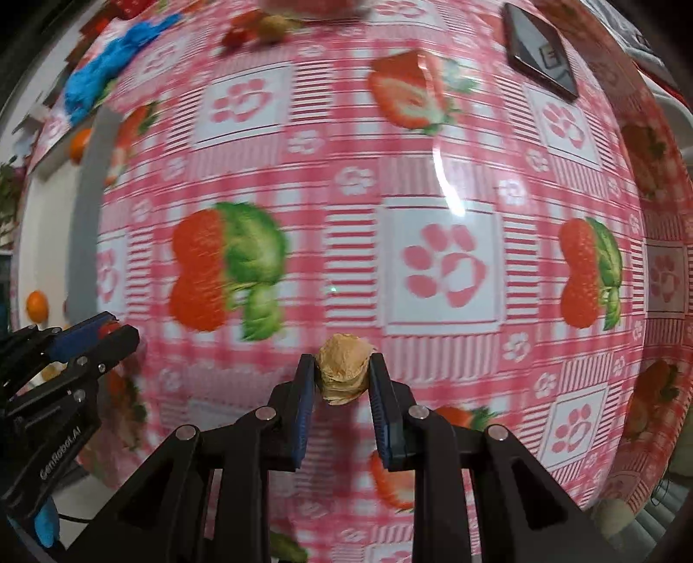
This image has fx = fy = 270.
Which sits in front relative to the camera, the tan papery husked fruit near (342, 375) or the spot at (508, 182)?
tan papery husked fruit near (342, 375)
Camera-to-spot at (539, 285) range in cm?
12.8
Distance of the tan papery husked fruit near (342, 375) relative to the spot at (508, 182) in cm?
14.6
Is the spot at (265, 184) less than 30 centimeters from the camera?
Yes.
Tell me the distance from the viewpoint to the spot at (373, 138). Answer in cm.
13.6
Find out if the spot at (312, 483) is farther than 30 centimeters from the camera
No.
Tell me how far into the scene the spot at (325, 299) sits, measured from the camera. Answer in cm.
14.0
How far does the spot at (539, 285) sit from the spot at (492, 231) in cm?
4.6
